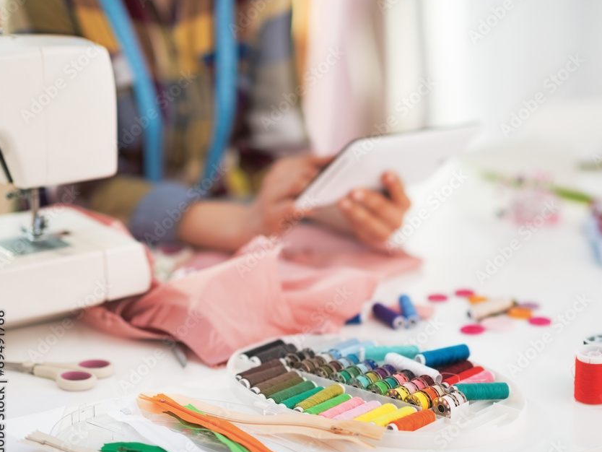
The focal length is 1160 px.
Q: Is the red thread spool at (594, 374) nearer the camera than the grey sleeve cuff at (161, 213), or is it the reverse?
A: red thread spool
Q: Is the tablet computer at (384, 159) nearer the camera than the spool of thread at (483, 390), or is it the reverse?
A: spool of thread
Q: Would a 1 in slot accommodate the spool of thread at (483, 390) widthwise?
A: Yes
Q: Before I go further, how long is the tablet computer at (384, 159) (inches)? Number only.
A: 9.2
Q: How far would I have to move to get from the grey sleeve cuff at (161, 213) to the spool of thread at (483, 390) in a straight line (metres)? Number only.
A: 0.640
